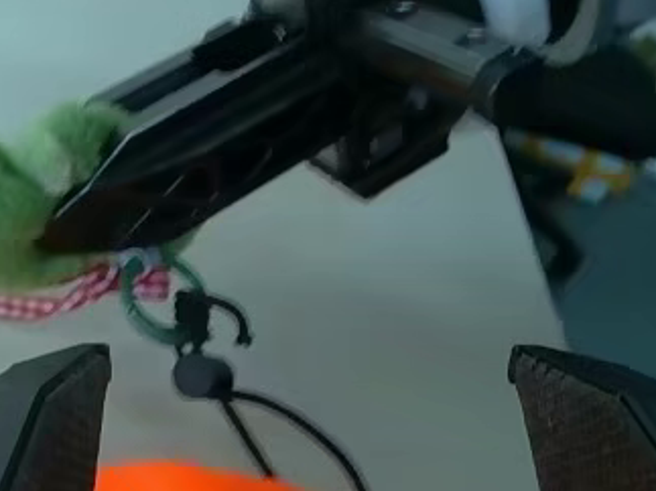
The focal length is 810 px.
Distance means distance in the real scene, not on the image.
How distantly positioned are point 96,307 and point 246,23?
0.08 metres

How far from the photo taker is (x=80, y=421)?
0.09m

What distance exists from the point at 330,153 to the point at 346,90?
16 millimetres

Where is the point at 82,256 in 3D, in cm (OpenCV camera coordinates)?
(-4.9, 0.2, 15.6)

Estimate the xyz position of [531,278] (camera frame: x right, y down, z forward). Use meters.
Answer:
(0.069, 0.012, 0.284)

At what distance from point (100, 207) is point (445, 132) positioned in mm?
85

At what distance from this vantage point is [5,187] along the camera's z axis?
0.14m

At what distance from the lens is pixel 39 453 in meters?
0.07

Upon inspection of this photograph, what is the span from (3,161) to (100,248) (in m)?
0.03

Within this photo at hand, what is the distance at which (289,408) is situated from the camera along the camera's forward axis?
19.2 centimetres

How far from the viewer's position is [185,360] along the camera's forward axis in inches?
6.19

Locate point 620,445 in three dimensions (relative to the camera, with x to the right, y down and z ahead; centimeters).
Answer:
(2.8, 2.0, 8.0)

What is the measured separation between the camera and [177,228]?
16.5 cm

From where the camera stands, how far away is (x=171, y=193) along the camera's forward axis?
159mm

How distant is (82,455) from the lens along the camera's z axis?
8.6cm

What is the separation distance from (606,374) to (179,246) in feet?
0.34

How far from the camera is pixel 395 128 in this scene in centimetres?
18.7
